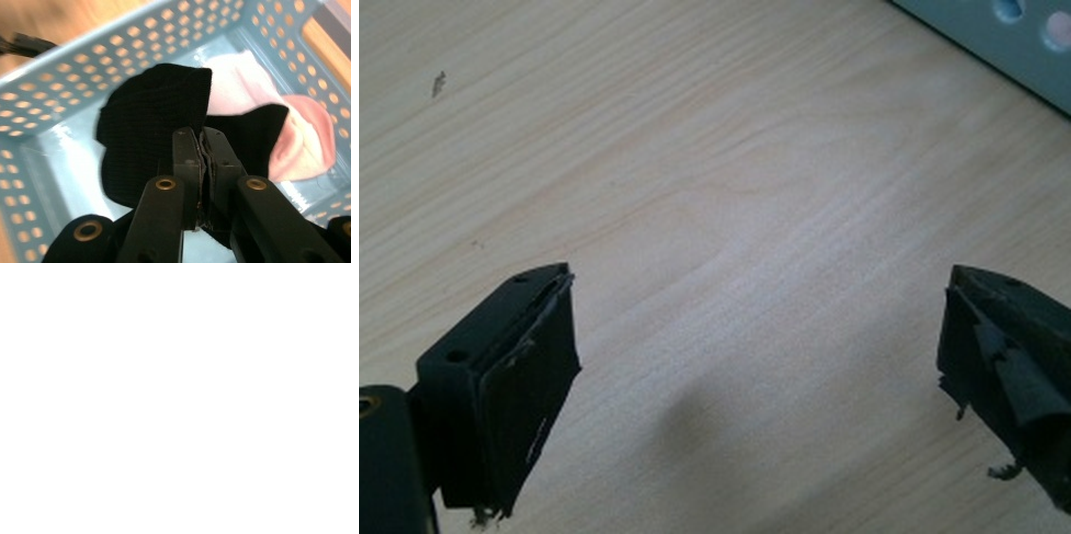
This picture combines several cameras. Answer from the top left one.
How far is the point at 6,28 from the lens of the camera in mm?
274

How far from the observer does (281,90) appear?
0.239m

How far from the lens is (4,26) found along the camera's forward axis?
275 mm

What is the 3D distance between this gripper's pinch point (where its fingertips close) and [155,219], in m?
0.058

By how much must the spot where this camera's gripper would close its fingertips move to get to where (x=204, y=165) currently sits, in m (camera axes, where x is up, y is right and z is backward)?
(-0.006, 0.002, 0.025)

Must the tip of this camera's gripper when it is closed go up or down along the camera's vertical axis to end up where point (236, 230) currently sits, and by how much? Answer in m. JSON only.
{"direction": "down", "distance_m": 0.025}

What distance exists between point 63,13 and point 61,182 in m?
0.195

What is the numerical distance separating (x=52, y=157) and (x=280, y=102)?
218 mm

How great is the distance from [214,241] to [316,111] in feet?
0.489

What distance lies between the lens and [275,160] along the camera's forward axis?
0.670 feet

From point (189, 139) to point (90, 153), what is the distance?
0.529 ft

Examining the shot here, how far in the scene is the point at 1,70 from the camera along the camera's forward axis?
257 mm

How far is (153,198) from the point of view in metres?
0.065

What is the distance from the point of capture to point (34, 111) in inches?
8.03

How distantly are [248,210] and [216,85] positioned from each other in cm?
16.4

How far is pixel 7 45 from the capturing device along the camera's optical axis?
0.692 feet

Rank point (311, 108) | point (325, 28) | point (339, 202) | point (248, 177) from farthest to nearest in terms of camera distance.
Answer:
point (311, 108) → point (339, 202) → point (325, 28) → point (248, 177)

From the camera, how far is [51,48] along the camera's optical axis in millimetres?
233

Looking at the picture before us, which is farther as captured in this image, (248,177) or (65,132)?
(65,132)

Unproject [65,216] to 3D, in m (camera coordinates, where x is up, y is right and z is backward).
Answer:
(-0.079, -0.102, -0.219)

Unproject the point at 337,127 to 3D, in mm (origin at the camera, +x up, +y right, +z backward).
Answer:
(3, 143, -210)

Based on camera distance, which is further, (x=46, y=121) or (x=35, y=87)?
(x=46, y=121)

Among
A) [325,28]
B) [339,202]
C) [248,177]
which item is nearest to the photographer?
[248,177]

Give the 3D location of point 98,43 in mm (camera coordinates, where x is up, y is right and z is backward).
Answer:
(66, -57, -176)

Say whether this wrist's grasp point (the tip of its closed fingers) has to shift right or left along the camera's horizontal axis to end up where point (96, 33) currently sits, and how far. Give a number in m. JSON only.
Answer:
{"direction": "left", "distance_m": 0.066}

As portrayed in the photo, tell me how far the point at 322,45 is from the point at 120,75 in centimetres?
21.4

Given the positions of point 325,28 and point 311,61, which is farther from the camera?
point 311,61
